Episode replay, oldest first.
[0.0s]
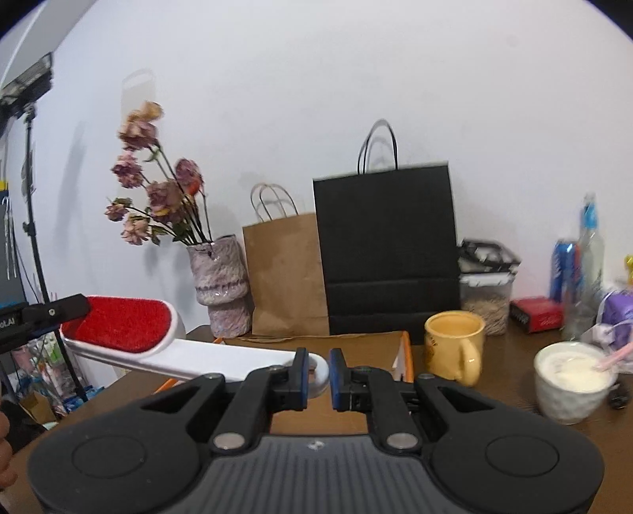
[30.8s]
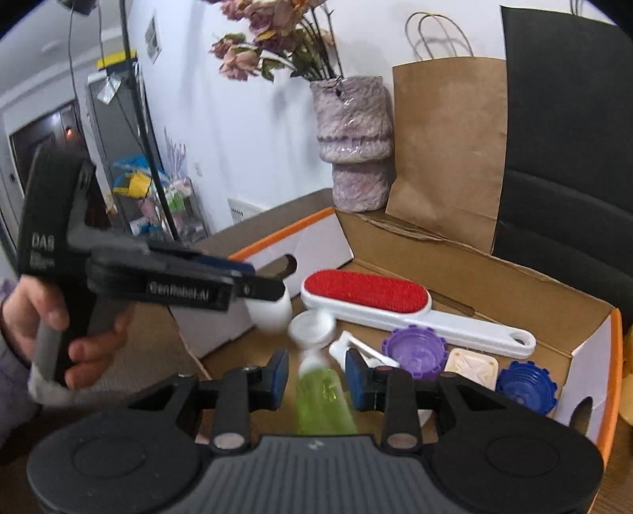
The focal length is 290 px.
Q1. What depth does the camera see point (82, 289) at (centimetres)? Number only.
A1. 13.6

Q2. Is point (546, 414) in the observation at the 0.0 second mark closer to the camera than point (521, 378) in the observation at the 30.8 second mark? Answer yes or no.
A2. No

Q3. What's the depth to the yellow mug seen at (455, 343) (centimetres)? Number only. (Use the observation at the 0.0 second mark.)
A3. 38.1

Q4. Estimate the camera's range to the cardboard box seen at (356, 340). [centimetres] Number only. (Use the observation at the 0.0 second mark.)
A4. 46.3

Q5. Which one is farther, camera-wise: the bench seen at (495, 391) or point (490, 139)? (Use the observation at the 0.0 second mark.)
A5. point (490, 139)

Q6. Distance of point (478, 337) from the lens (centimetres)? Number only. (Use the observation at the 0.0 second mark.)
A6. 37.6

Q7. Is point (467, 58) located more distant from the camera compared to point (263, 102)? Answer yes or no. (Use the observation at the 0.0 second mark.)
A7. No

